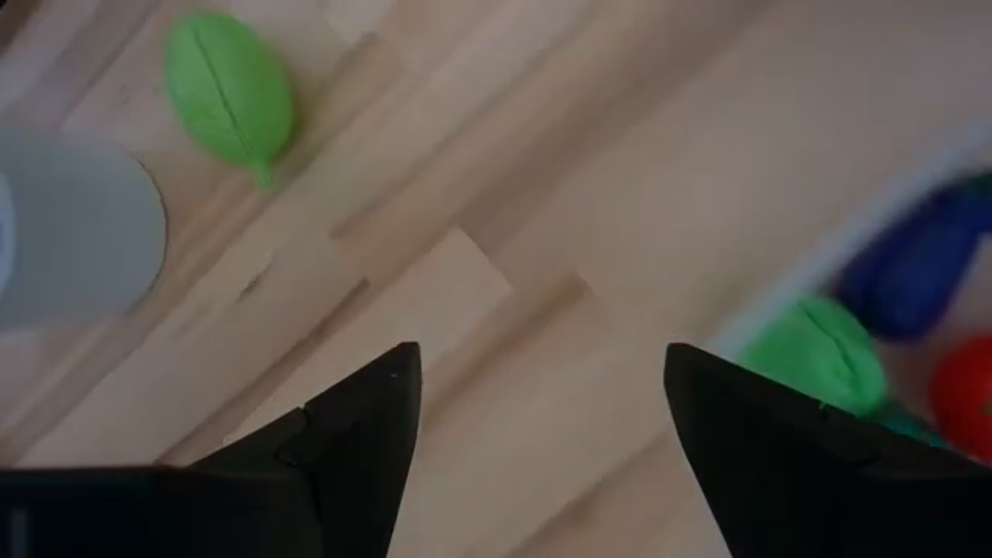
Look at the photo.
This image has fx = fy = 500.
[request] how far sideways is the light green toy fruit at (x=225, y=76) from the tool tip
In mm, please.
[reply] 123 to the left
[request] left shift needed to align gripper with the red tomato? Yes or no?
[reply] no
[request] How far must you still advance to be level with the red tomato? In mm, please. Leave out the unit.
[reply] 62
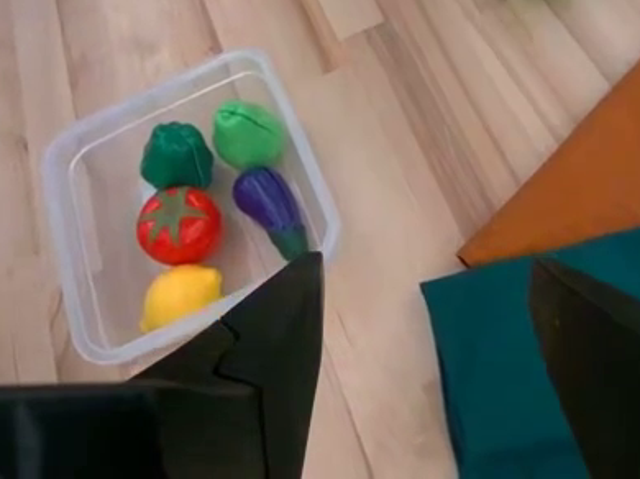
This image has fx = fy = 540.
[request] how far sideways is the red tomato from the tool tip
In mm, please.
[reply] 133 to the left
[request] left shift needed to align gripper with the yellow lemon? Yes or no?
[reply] yes
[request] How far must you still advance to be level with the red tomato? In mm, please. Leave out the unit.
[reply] 218
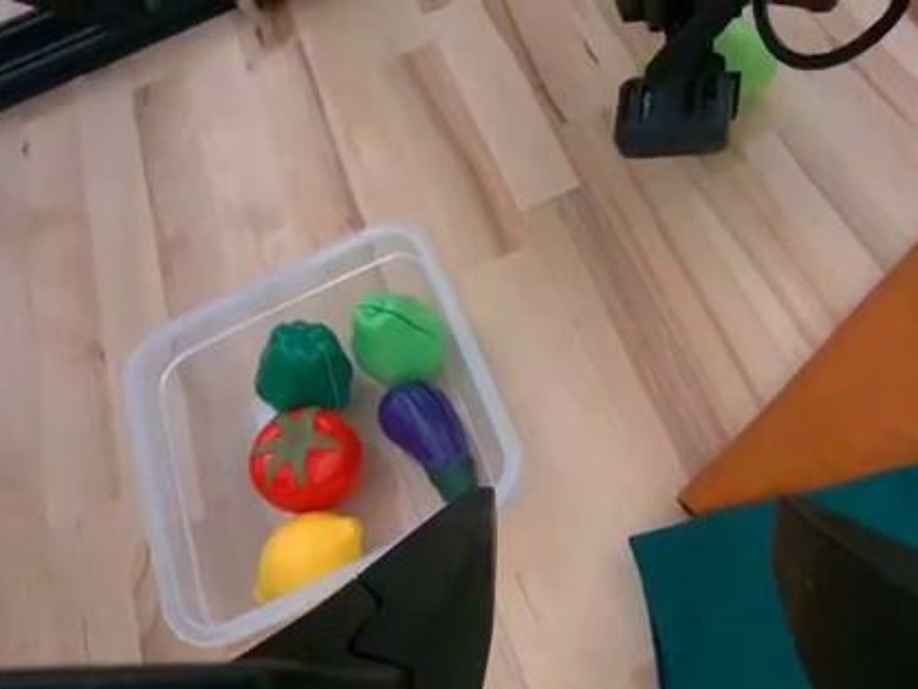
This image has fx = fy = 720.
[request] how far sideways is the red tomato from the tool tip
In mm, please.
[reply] 131 to the left
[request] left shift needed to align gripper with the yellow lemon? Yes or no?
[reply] yes
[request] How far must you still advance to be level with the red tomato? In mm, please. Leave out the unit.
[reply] 217
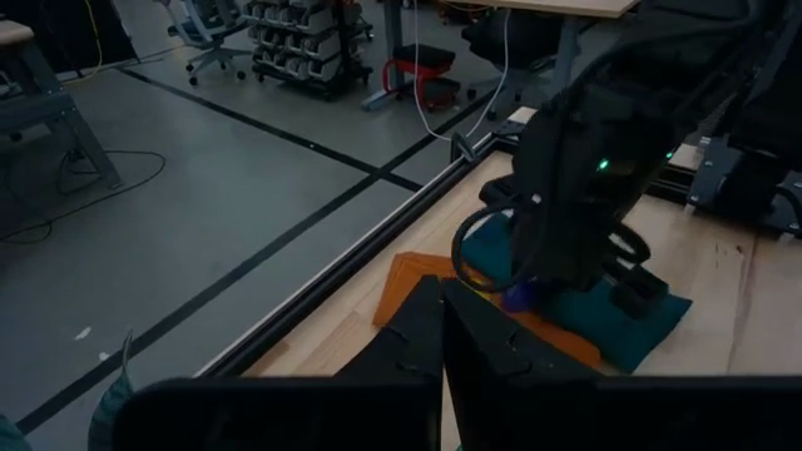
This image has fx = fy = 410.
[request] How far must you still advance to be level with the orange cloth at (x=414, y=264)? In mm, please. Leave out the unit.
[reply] 366
